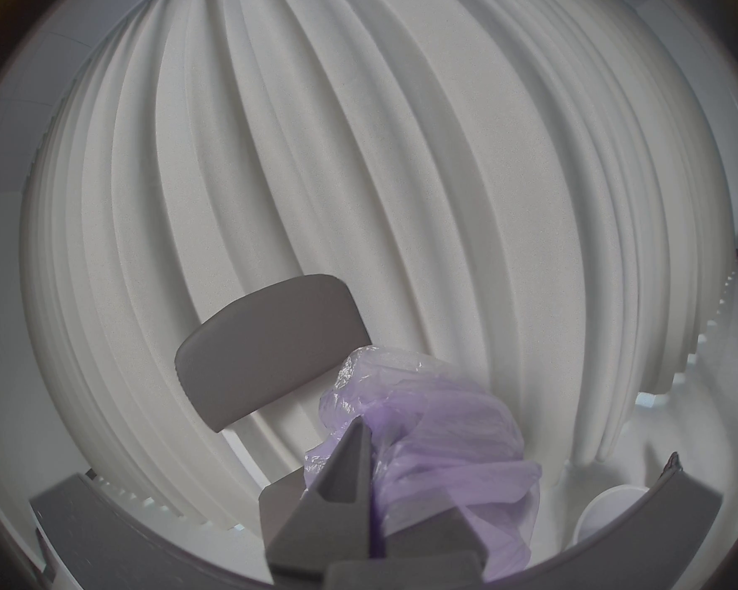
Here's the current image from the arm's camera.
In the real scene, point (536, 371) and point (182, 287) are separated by 30.8 in, point to point.
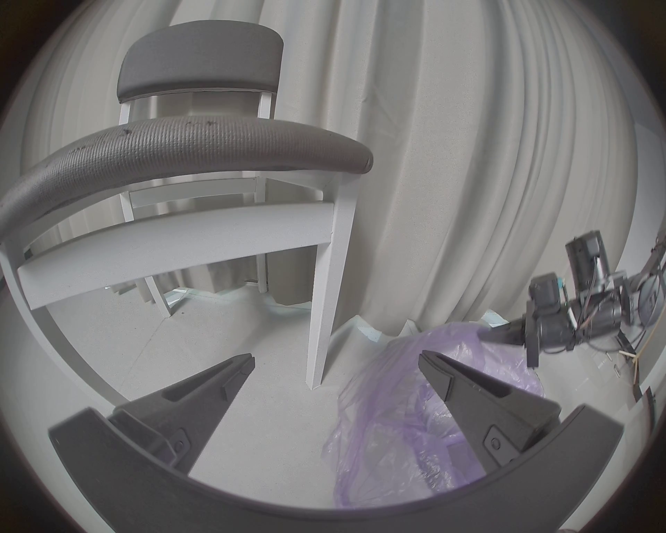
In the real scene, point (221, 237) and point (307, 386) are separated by 14.6 in, point to point.
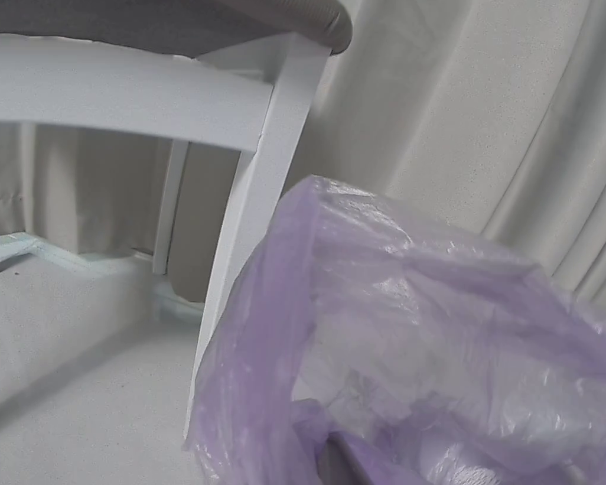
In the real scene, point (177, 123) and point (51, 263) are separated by 21.3 in, point to point.
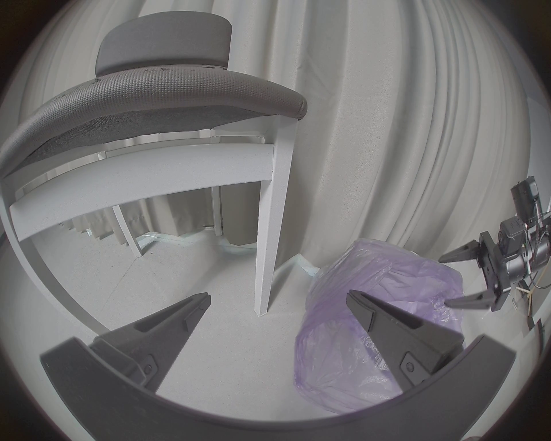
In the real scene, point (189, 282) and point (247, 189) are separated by 13.0 in, point to point.
